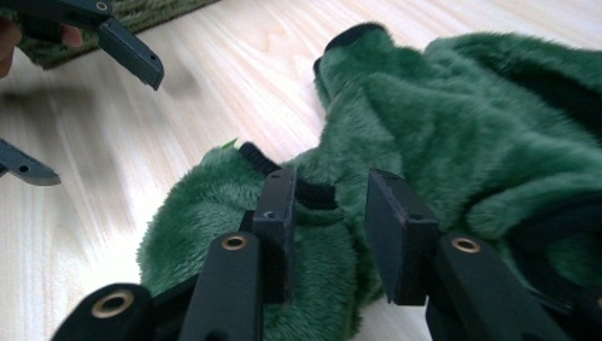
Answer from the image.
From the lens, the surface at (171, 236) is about 10.6 cm away.
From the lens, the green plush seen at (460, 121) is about 12.1 cm away.
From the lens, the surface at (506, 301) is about 5.1 cm away.
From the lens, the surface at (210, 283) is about 5.6 cm away.
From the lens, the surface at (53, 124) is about 22.0 cm away.
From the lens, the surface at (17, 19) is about 18.2 cm away.
